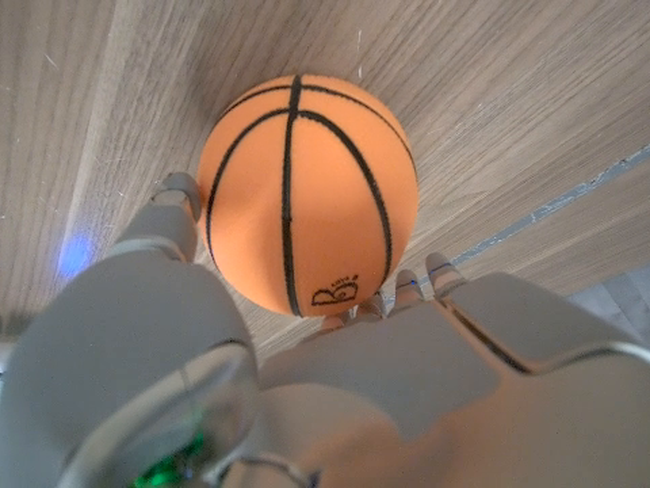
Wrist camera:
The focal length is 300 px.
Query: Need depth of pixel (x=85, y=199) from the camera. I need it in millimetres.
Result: approx. 214 mm
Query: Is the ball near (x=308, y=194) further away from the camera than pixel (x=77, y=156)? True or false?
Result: false
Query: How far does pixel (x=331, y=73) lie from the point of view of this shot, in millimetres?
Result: approx. 177 mm
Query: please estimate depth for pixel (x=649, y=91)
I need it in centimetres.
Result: approx. 22.3 cm
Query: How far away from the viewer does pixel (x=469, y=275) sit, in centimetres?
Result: approx. 39.8 cm
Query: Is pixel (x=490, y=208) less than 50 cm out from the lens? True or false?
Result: true
